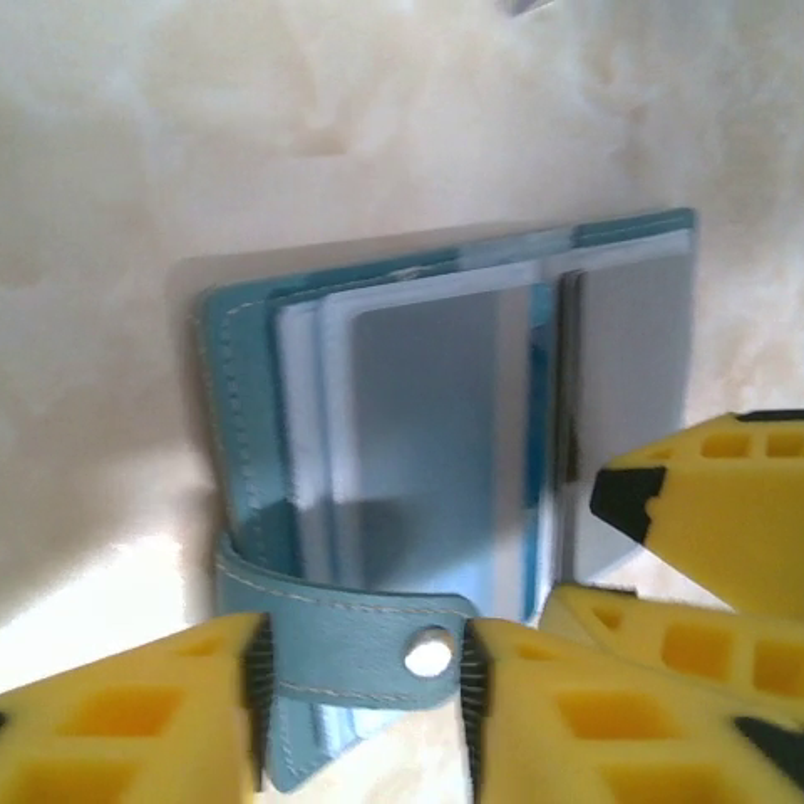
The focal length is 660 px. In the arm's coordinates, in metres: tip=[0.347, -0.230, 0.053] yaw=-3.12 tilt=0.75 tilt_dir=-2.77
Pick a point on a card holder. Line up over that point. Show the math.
Card holder: at (419, 409)
Spot straight below the gripper: (295, 600)
Gap right in the picture ~ 0.035 m
Gap up in the picture ~ 0.026 m
Picture right, in the arm's axes = (cos(yaw), sin(yaw)) = (cos(-3.12), sin(-3.12)) = (-1.000, -0.022)
Picture up, in the arm's axes = (-sin(yaw), cos(yaw)) = (0.022, -1.000)
Move = gap right * picture right + gap up * picture up = 0.035 * (-1.000, -0.022) + 0.026 * (0.022, -1.000) = (-0.034, -0.027) m
New position = tip + move = (0.347, -0.230) + (-0.034, -0.027) = (0.313, -0.257) m
Length of the move = sqrt((-0.034)**2 + (-0.027)**2) = 0.043 m
Lined up before the move (within 0.02 m)? 0.043 >= 0.02, so no
